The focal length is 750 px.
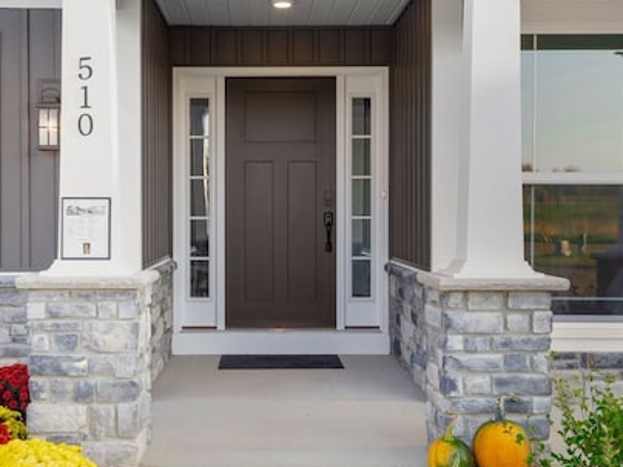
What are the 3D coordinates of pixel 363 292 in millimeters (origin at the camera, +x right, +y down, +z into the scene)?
(414, 472, 6072)

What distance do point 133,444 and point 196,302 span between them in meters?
2.48

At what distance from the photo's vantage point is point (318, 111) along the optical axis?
20.3 feet

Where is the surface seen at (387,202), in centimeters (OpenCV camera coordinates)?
(60, -25, 592)

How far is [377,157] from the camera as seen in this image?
5.97 m

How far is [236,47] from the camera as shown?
19.2 feet

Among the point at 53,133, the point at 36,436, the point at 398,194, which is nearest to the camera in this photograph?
the point at 36,436

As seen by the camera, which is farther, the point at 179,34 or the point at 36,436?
the point at 179,34

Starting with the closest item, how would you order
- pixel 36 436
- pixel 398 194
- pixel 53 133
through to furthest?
pixel 36 436 < pixel 53 133 < pixel 398 194

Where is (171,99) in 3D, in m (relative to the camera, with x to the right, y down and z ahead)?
(-1.09, -1.05, 5.77)

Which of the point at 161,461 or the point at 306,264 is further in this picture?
the point at 306,264

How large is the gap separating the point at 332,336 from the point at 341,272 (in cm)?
54

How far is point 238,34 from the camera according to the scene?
583 cm

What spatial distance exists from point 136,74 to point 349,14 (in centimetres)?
185

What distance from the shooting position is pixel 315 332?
589cm

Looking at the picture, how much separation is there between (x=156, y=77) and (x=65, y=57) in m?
1.50

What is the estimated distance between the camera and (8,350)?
4.75m

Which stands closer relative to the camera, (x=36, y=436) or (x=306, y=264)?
(x=36, y=436)

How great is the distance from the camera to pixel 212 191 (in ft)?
19.6

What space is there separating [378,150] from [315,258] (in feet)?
3.45

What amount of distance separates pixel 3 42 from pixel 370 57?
273 centimetres

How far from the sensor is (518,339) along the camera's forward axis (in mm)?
3605

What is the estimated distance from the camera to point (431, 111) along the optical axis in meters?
4.56
